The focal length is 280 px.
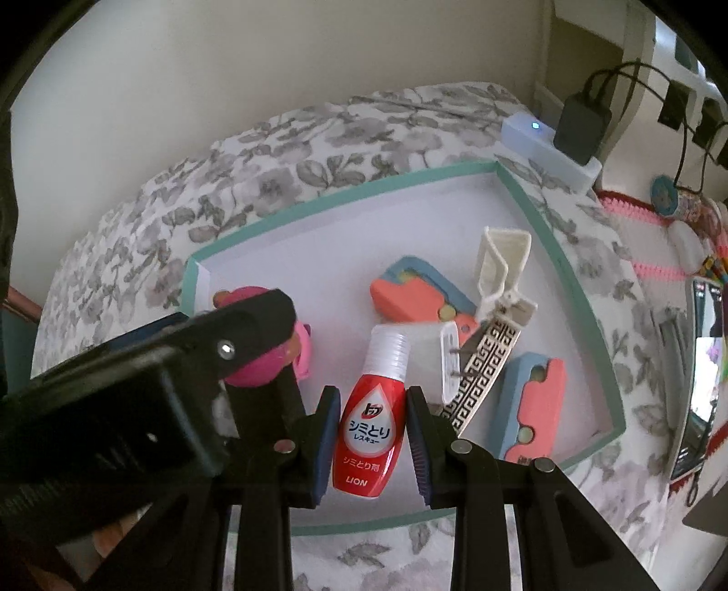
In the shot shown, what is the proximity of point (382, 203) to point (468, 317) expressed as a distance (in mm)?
121

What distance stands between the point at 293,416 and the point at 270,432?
0.060ft

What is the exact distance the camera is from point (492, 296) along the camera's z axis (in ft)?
0.45

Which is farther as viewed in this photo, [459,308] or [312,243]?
[312,243]

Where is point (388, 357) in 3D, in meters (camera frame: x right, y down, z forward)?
(0.009, 0.016, 0.121)

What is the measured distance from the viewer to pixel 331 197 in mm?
203

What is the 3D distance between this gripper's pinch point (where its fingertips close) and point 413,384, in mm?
22

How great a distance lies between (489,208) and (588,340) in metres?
0.13

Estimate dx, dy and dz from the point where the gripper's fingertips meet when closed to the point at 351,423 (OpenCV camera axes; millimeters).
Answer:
(-8, 5, -21)

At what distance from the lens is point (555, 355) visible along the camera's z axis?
0.16 metres

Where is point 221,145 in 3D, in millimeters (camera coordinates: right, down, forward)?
(-237, -282, 339)

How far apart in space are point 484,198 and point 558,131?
0.12 metres

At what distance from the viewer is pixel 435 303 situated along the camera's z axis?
164 millimetres

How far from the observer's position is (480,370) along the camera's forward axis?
0.15 metres

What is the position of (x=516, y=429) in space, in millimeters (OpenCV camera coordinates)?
(82, 61, 133)

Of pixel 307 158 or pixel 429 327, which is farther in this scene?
pixel 307 158

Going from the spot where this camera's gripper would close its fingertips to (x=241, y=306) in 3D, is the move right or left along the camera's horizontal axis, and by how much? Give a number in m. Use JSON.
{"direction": "left", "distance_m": 0.039}

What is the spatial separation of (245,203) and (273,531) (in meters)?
0.30

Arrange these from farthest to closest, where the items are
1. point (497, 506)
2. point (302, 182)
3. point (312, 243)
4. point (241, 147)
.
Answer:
point (241, 147) > point (302, 182) > point (312, 243) > point (497, 506)

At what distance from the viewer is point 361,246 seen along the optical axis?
0.21 metres

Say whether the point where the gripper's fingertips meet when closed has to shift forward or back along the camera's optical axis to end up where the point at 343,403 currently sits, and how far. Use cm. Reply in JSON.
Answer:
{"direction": "forward", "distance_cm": 4.4}

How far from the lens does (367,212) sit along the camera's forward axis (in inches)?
8.69

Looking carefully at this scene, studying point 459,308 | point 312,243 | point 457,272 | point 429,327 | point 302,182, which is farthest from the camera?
point 302,182

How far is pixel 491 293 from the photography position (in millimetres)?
149

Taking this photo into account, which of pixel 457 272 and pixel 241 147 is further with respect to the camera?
pixel 241 147

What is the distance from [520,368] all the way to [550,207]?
16.1 cm

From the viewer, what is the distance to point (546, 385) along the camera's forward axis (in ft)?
0.45
